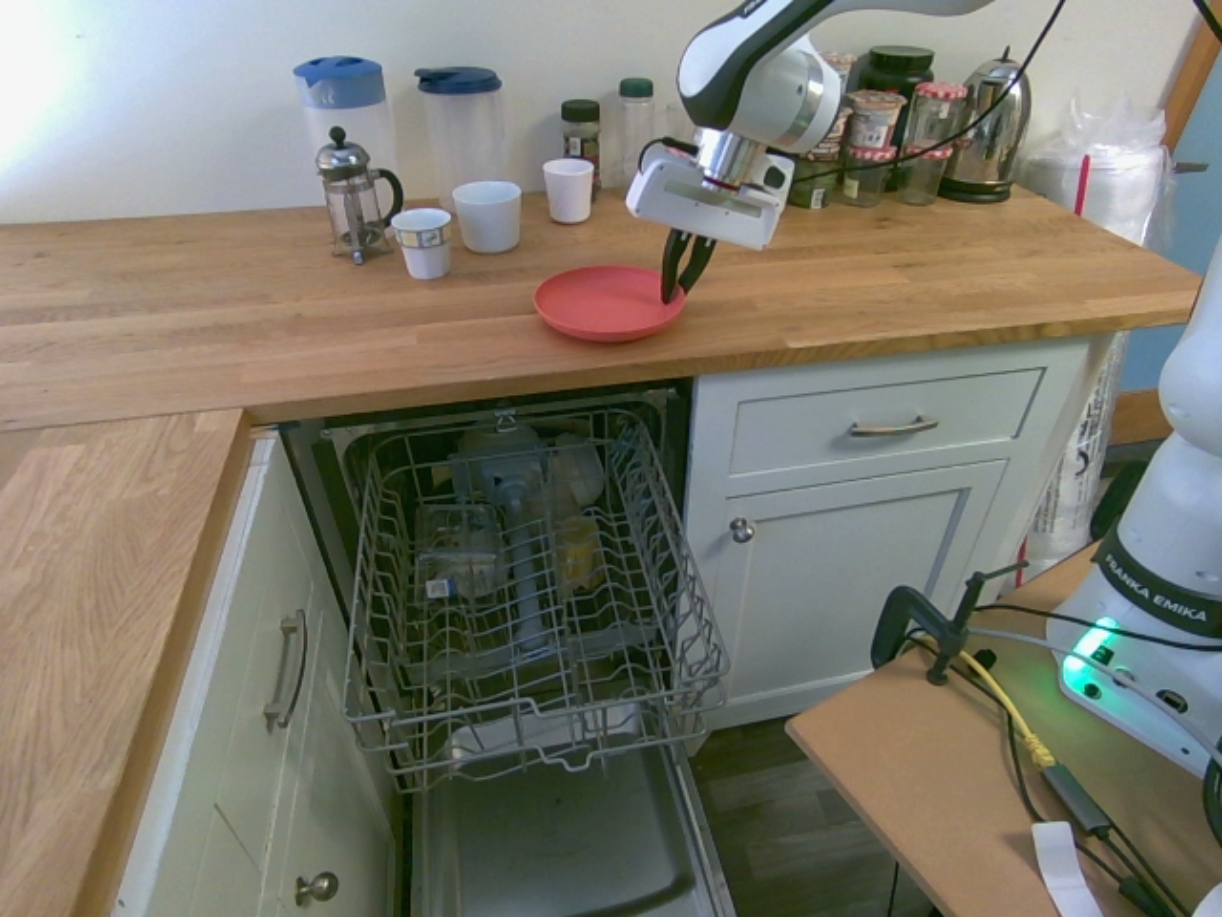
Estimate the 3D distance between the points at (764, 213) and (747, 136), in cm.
17.0
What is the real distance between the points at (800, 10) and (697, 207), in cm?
28.8
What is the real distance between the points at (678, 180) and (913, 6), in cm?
32.2
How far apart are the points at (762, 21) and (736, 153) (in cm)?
19.4
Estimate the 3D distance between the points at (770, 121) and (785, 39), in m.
0.096
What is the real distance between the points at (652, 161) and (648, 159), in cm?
0.6
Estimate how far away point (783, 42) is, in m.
0.675
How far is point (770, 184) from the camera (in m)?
0.909
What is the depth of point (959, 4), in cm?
61.2
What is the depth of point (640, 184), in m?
0.883
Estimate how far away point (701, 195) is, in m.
0.910
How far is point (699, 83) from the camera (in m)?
0.732
